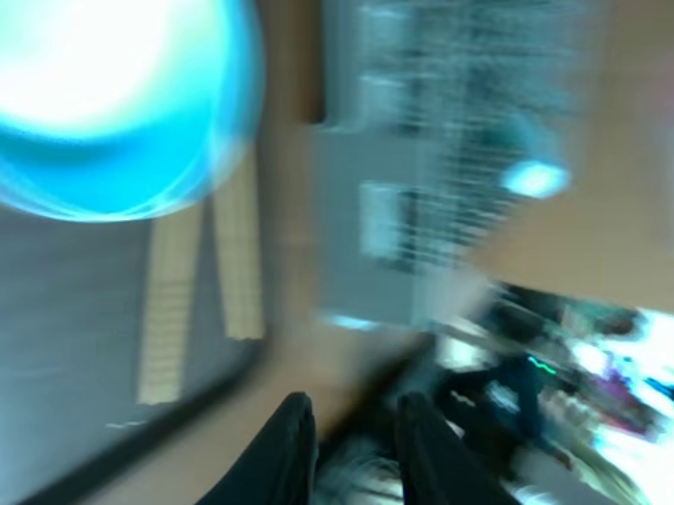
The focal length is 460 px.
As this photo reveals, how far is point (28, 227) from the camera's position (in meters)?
0.194

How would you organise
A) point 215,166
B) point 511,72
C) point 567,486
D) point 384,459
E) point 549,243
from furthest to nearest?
point 549,243 → point 511,72 → point 384,459 → point 567,486 → point 215,166

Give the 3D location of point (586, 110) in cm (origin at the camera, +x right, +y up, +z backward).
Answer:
(41.9, 24.0, -74.6)

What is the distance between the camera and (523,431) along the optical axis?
0.440m

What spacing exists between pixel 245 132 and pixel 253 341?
5.65 inches

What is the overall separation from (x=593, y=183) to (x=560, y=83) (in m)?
0.229

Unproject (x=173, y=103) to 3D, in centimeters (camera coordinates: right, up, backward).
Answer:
(-7.9, 7.3, -22.4)

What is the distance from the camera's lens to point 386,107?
29.4 centimetres

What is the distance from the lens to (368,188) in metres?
0.316

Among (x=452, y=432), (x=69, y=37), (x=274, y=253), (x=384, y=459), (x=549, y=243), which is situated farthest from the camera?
(x=549, y=243)

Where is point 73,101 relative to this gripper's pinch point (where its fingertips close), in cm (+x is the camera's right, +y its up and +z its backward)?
(-11.4, 9.8, -10.0)

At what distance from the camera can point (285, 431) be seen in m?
0.074

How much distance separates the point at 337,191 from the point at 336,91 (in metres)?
0.069

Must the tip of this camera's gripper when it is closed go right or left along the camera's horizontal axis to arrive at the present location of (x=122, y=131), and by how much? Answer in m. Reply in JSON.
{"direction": "left", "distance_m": 0.101}

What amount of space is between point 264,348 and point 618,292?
74.0 centimetres

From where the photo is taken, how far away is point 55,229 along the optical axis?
0.664ft

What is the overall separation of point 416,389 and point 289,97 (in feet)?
1.265

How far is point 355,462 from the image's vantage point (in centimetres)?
45.2

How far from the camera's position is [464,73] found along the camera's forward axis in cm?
49.4

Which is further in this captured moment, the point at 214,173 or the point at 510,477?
the point at 510,477

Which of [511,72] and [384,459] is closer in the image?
[384,459]

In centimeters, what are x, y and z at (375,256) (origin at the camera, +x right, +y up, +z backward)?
(2.8, -0.3, -33.3)

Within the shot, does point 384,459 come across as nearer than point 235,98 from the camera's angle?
No

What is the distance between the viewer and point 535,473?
39.0 centimetres

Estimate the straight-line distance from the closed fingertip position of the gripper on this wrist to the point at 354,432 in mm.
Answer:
391

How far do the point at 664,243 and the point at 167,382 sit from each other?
0.808m

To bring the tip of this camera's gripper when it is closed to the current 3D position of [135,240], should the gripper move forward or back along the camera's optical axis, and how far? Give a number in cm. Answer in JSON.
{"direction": "forward", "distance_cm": 14.0}
